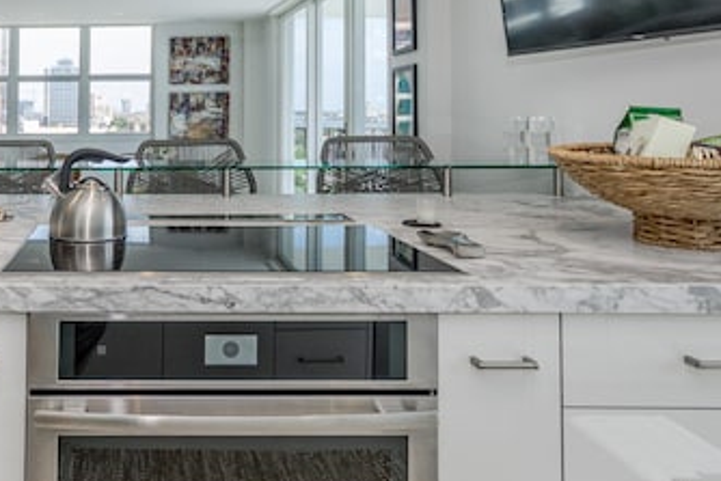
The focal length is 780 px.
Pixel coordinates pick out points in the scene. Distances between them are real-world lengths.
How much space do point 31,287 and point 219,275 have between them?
26cm

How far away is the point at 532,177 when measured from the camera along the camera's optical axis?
2.66 metres

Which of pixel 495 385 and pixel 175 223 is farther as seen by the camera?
pixel 175 223

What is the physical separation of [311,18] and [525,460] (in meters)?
6.62

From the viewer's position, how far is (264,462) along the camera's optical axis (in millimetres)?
1067

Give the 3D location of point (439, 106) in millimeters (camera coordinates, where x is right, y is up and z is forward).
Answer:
(430, 753, 4404)

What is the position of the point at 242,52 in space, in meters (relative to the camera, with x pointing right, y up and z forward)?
(-1.44, 2.28, 9.26)

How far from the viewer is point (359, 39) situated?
5.87m

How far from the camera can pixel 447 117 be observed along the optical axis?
173 inches

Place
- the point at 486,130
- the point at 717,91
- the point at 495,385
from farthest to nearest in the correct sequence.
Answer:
the point at 486,130, the point at 717,91, the point at 495,385

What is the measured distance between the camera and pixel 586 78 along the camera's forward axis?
9.44ft

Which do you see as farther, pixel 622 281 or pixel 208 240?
pixel 208 240

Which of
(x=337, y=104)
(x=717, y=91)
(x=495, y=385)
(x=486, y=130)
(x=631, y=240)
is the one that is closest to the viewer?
(x=495, y=385)

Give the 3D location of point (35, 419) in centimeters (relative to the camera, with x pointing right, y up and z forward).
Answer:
(-43, -24, 100)

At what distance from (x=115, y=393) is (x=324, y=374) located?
0.93ft

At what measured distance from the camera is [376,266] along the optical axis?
1192 millimetres

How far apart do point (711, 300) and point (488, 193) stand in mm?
1628

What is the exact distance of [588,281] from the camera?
3.62 feet

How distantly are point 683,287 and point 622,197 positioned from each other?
0.39 meters

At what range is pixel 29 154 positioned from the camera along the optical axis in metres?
2.85

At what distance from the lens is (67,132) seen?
9407mm

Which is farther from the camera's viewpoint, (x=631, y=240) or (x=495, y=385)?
(x=631, y=240)

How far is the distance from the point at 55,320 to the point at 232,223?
75 centimetres
